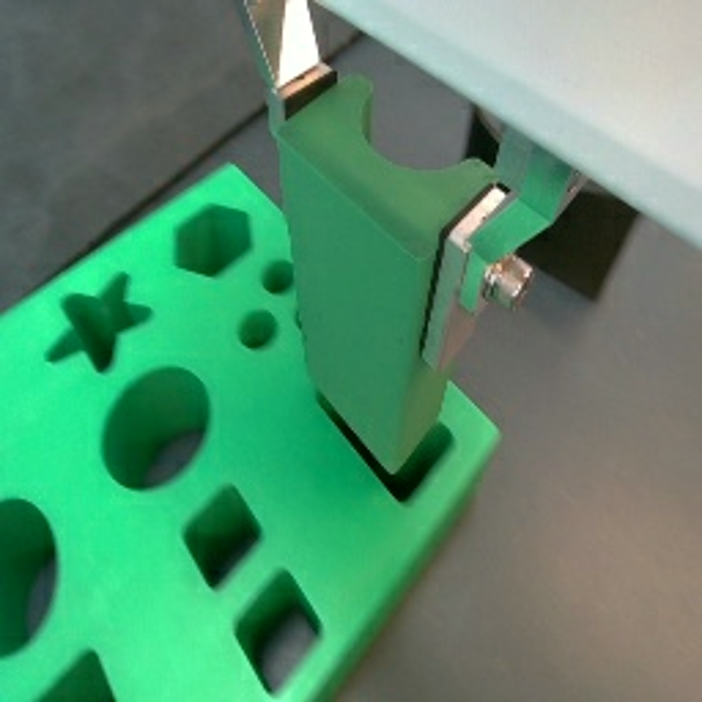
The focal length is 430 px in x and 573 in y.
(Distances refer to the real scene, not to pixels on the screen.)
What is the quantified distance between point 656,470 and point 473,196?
0.219 metres

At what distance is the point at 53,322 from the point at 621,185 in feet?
0.900

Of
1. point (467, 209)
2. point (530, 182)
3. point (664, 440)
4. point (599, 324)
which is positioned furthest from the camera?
point (599, 324)

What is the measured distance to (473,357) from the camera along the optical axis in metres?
0.291

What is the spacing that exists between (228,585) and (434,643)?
105 millimetres

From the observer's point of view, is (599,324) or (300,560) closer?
(300,560)

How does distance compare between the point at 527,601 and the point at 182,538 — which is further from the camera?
the point at 527,601

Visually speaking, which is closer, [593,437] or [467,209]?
[467,209]

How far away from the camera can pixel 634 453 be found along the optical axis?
256 mm

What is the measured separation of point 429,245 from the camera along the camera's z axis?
0.108 metres

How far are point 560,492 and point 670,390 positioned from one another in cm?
10.2

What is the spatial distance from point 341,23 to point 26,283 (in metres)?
0.375

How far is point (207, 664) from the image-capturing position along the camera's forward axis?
6.42 inches

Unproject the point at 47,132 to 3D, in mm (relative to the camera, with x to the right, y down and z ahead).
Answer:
(-223, -126, 322)

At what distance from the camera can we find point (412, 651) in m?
0.209

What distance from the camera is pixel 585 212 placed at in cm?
28.5

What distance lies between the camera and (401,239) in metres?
0.110

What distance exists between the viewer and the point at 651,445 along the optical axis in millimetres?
259

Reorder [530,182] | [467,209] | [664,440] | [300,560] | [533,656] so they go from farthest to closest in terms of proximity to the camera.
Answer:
[664,440], [533,656], [300,560], [467,209], [530,182]

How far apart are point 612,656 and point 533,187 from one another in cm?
20.2

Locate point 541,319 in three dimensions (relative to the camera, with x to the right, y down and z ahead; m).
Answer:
(0.142, -0.019, 0.306)

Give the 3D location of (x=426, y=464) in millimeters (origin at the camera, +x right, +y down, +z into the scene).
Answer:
(46, 45, 235)

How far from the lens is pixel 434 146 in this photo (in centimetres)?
40.5
